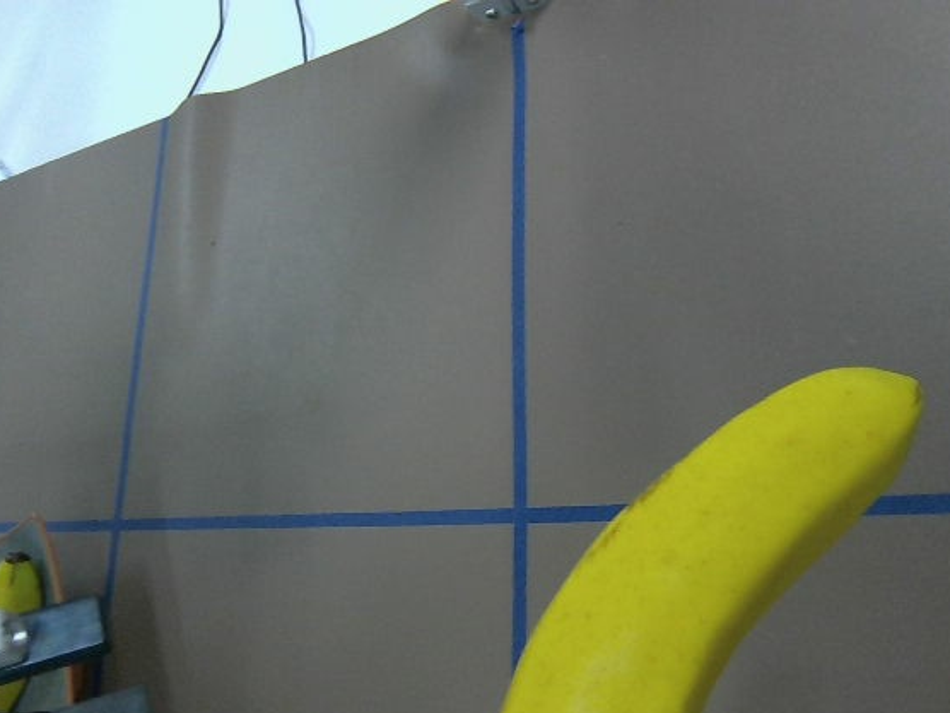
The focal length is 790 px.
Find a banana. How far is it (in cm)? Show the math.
Pixel: (631, 648)
Edge pixels: (600, 536), (746, 631)
Size in the image = sqrt((746 - 600)**2 + (631 - 536)**2) = 174 px
True size ~ 2.9 cm
Distance from the camera = focal length * true size / size in the image = 790 * 2.9 / 174 = 13.2 cm
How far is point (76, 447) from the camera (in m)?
0.742
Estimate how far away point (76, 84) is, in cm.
108.6
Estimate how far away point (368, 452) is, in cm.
57.2
